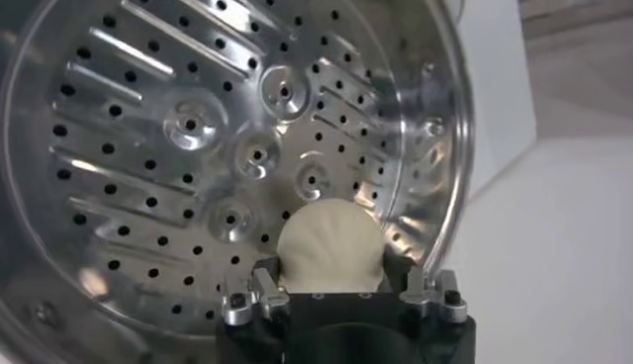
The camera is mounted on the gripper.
<question>Taking 20 cm as the threshold, is the surface at 600,328 beyond it from the camera? Yes or no?</question>
<answer>yes</answer>
<question>How much distance lies between the surface at 605,218 and the surface at 562,191, point to point? Roughly is fine. Reply in plain English.</question>
<answer>A straight line from the surface at 605,218 to the surface at 562,191 would be 9 cm long.</answer>
<question>How far is the surface at 202,186 from where the picture was taken? Roughly is fine. Reply in plain English.</question>
<answer>The distance from the camera to the surface at 202,186 is 23 cm.</answer>
<question>In this picture, how far from the camera is the surface at 414,26? Roughly is fine. Reply in plain English.</question>
<answer>From the lens, the surface at 414,26 is about 24 cm away.</answer>
<question>The surface at 605,218 is how far from the camera? Roughly is fine. Reply in plain English.</question>
<answer>The camera depth at the surface at 605,218 is 48 cm.</answer>
<question>The surface at 566,323 is it farther from camera than the surface at 562,191? Yes or no?</question>
<answer>no</answer>
<question>how about the surface at 523,241, is it farther than 70 cm from the camera
Yes or no?</question>
<answer>no</answer>
<question>Compute the norm of the vector from the surface at 414,26 to the surface at 600,328. Roughly is fine. Reply in plain English.</question>
<answer>The straight-line distance between the surface at 414,26 and the surface at 600,328 is 39 cm.</answer>
